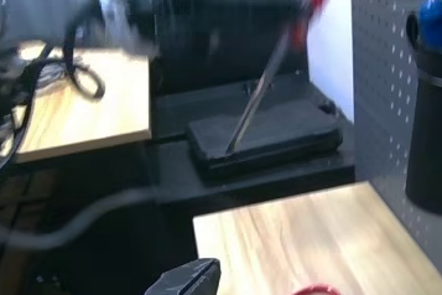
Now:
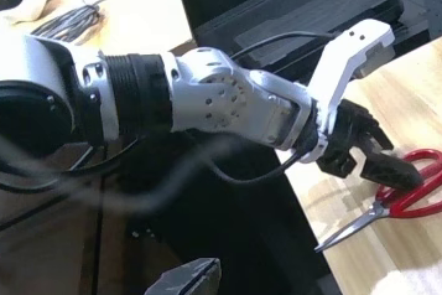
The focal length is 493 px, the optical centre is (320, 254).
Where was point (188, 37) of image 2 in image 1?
[145, 126]
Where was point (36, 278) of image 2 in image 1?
out of view
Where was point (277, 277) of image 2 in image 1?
out of view
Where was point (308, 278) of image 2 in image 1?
out of view
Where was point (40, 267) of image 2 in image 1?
out of view
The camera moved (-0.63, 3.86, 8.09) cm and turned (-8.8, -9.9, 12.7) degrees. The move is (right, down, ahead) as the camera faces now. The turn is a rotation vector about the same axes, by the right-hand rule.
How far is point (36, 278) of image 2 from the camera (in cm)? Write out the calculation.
Same point in image 1: out of view, so can't triangulate
Estimated depth ≈ 169.8 cm
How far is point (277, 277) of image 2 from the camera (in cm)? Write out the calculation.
Same point in image 1: out of view, so can't triangulate
Estimated depth ≈ 119.9 cm
